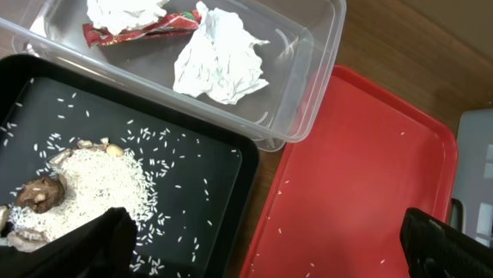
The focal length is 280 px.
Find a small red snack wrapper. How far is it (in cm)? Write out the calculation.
Pixel: (177, 24)
Opposite edges: (84, 35), (199, 21)
Apparent span = √((199 - 84)² + (35 - 21)²) = 116 px
Actual span ≈ 12.3 cm
Depth = focal length · actual span / apparent span = 280 · 12.3 / 116 = 29.7 cm
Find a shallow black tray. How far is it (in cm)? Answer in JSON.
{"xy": [221, 153], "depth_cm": 34.8}
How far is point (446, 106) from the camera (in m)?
0.498
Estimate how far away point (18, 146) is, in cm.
27.9
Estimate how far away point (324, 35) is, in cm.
32.7
